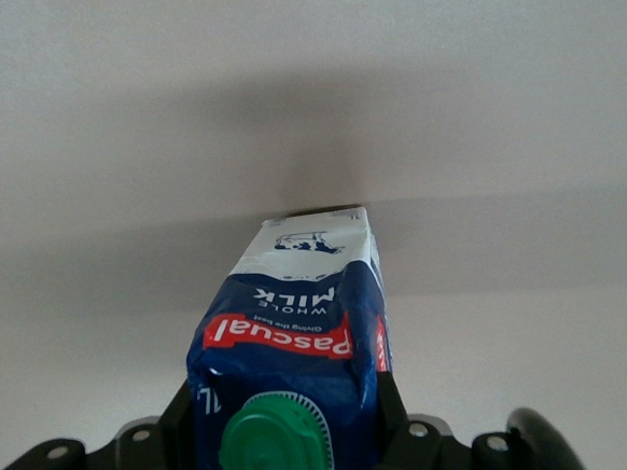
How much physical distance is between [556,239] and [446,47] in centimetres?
15.5

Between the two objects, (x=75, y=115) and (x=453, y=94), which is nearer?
(x=453, y=94)

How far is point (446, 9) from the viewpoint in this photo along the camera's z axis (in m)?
0.24

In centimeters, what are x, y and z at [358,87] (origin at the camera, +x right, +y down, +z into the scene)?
(2.8, -9.3, 26.3)

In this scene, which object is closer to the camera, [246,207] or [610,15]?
[610,15]

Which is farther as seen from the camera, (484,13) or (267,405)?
(484,13)

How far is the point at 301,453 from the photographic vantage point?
11.0 cm

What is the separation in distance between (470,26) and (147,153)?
228 mm

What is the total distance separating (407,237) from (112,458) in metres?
0.24

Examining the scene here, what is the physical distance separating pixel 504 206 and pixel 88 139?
11.72 inches

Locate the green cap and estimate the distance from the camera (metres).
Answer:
(276, 446), 0.111 metres

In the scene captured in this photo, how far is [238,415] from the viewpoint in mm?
114

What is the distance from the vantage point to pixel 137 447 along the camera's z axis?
0.349ft

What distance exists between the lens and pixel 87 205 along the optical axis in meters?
0.32

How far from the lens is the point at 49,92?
0.941ft

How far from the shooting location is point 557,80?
9.78 inches

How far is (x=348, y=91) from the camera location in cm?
26.5

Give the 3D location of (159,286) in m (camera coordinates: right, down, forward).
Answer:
(-0.128, 0.043, 0.348)
